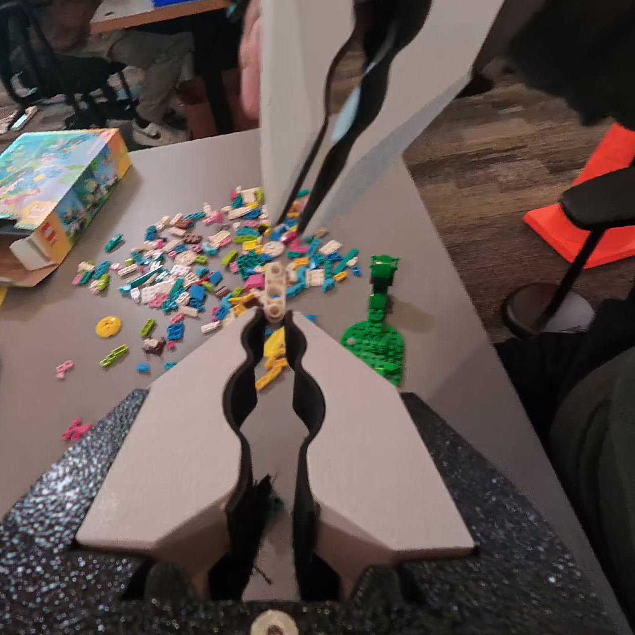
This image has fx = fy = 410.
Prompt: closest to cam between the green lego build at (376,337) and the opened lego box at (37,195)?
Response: The green lego build

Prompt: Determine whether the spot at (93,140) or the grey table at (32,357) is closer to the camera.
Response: The grey table at (32,357)

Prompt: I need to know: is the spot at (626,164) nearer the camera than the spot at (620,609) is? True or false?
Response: False

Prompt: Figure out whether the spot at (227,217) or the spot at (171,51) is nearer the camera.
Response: The spot at (227,217)

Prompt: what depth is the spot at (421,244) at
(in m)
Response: 0.527 m

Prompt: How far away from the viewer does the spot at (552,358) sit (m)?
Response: 0.508 m

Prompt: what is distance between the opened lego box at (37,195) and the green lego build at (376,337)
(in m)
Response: 0.513 m

